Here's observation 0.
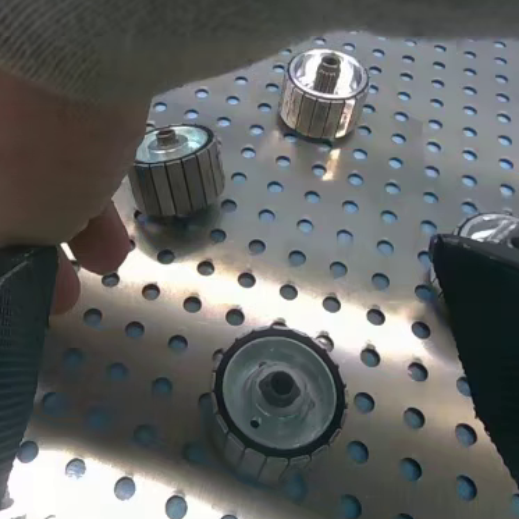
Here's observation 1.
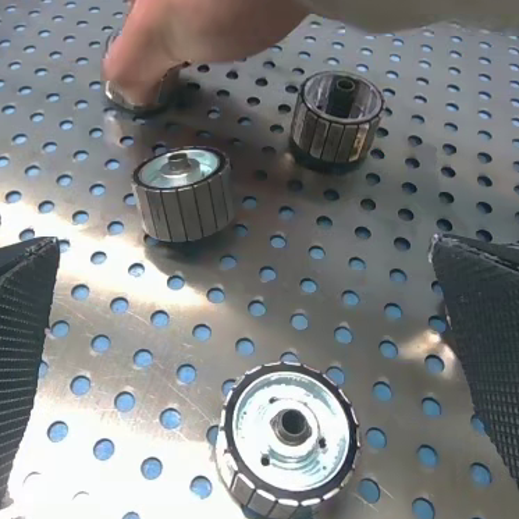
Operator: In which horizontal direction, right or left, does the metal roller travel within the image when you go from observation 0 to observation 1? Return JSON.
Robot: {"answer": "left"}
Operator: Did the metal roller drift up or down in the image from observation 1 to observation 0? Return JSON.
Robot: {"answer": "up"}
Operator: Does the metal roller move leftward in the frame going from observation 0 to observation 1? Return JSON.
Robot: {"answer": "yes"}
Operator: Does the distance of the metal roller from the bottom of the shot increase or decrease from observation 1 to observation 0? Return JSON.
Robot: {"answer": "increase"}
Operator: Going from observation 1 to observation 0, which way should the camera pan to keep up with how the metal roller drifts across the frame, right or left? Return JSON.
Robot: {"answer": "right"}
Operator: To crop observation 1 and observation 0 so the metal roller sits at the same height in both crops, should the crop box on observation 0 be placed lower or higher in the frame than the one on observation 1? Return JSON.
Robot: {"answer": "higher"}
